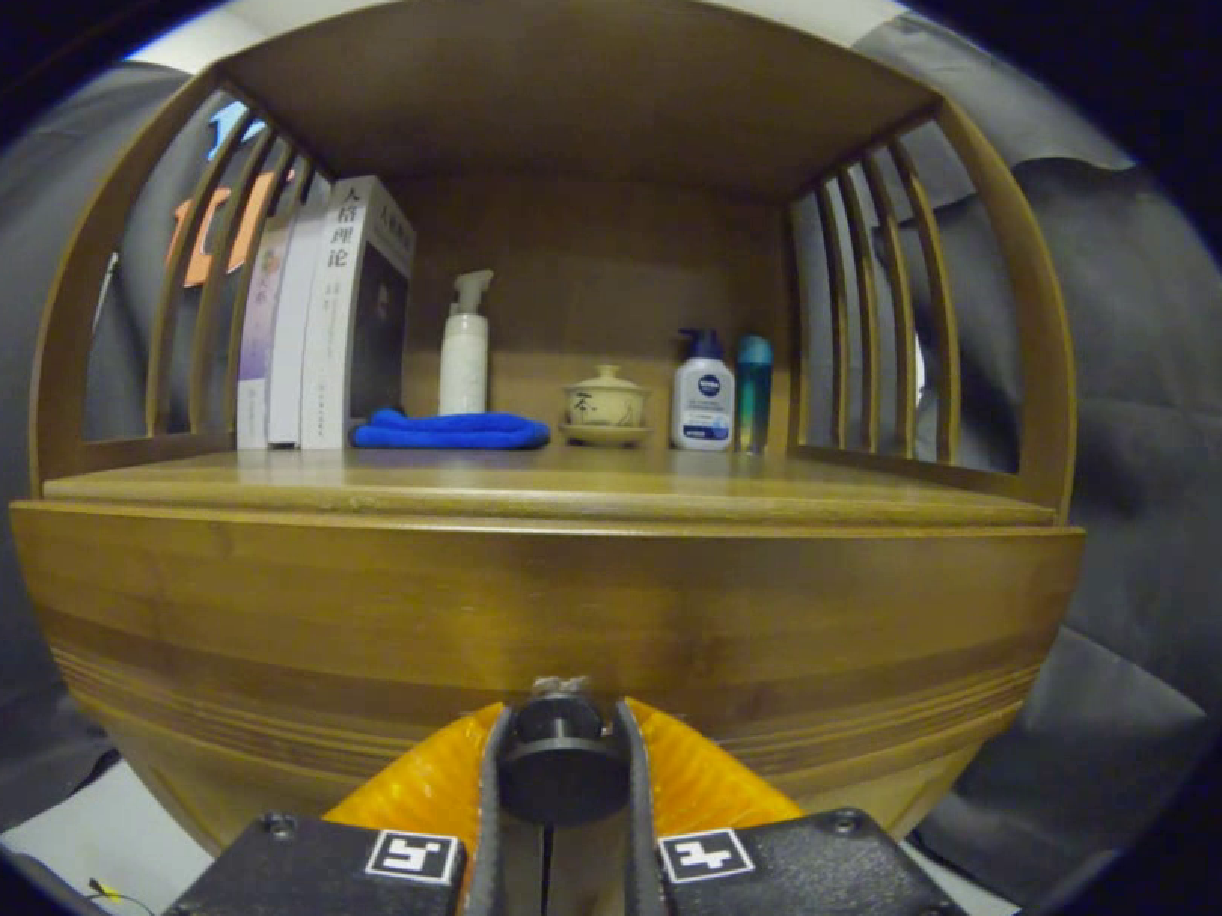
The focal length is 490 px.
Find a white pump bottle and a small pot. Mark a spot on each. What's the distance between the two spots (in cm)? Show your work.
White pump bottle: pixel (467, 329), depth ≈ 41.2 cm
Small pot: pixel (600, 399), depth ≈ 40.7 cm
Difference across the image ≈ 14.7 cm
Depth difference = 41.2 - 40.7 = 0.5 cm
Straight-line distance = √(difference across the image² + depth difference²) = √(14.7² + 0.5²) = 14.7 cm
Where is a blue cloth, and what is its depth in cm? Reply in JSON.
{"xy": [460, 430], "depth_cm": 34.0}
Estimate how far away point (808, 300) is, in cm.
42.6
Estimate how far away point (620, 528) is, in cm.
14.7
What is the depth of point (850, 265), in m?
0.340
